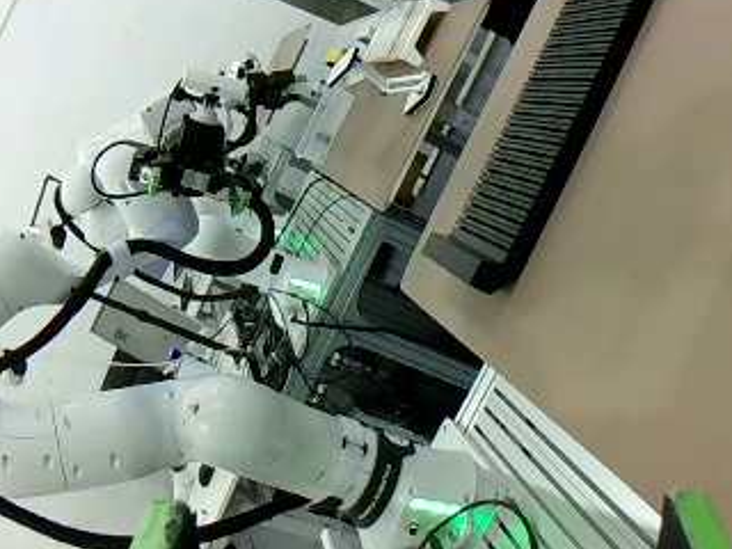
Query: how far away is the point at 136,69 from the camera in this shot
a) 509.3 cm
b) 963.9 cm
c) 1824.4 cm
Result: a) 509.3 cm
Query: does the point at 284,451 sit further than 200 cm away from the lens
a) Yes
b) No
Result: b) No
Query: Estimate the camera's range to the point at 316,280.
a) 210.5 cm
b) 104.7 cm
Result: a) 210.5 cm
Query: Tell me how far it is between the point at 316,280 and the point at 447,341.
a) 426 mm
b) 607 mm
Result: a) 426 mm
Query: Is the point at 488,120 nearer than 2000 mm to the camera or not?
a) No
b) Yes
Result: b) Yes
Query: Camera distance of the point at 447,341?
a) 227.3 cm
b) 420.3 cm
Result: a) 227.3 cm
